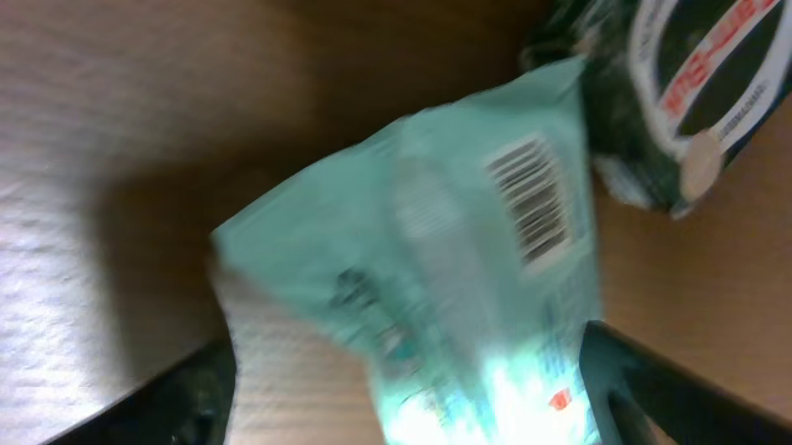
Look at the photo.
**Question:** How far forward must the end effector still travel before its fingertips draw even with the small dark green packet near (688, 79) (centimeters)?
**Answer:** Approximately 2.8 cm

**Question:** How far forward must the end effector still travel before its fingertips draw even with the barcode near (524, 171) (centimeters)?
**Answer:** Approximately 0.9 cm

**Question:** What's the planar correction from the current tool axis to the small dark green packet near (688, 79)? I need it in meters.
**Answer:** Right 0.070 m, then up 0.062 m

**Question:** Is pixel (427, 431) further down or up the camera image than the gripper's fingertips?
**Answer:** Down

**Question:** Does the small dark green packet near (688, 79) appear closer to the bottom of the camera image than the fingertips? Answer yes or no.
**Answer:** No

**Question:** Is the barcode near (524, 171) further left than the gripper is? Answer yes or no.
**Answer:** No

